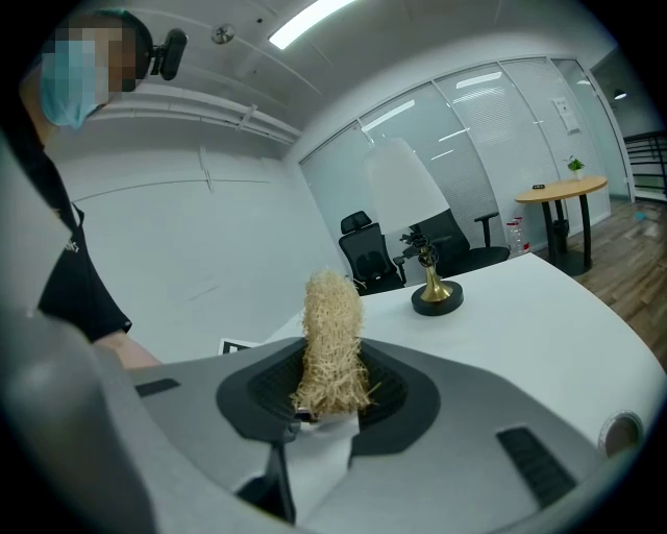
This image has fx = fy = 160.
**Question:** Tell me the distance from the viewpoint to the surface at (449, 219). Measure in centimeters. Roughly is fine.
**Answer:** approx. 134 centimeters

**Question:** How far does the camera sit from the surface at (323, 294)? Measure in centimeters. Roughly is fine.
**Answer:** approx. 10 centimeters

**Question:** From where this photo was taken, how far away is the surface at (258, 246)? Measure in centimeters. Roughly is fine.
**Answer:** approx. 162 centimeters

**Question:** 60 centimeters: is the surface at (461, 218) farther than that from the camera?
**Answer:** yes

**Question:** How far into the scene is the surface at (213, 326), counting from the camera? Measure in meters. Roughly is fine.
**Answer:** approx. 1.05 meters

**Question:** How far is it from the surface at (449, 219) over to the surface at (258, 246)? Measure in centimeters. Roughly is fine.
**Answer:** approx. 202 centimeters

